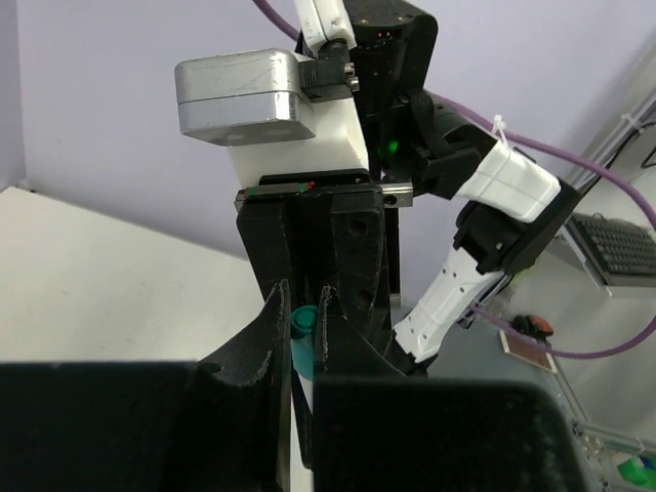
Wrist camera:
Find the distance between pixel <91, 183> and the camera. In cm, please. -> 81
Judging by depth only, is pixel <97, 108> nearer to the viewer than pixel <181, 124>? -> No
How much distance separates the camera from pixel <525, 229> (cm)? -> 45
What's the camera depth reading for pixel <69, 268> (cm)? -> 67
